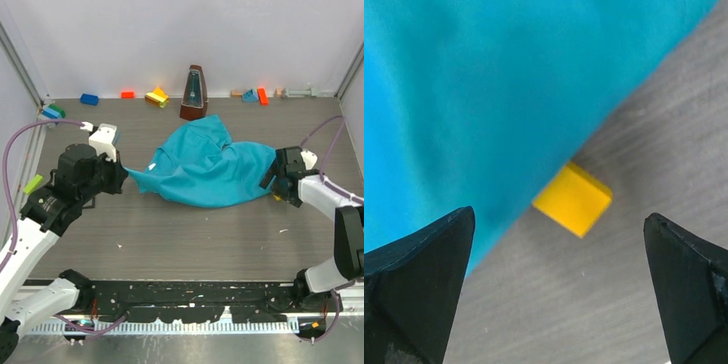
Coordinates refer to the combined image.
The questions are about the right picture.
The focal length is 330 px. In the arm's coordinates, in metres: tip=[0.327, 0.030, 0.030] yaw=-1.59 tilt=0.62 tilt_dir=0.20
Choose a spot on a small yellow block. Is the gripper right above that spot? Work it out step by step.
Small yellow block: pixel (573, 199)
Spot straight below the gripper: (559, 214)
Offset right in the picture: about 0.007 m
Offset up in the picture: about 0.008 m
Picture right, in the arm's axes = (cos(yaw), sin(yaw)) = (cos(-1.59), sin(-1.59)) = (-0.019, -1.000)
Picture up, in the arm's axes = (-sin(yaw), cos(yaw)) = (1.000, -0.019)
Move = offset right * picture right + offset up * picture up = 0.007 * (-0.019, -1.000) + 0.008 * (1.000, -0.019) = (0.008, -0.007) m
Target = tip + move = (0.327, 0.030) + (0.008, -0.007) = (0.335, 0.023) m
Length of the move = sqrt(0.008^2 + (-0.007)^2) = 0.011 m
Lined up (within 0.02 m)? 0.011 < 0.02, so yes
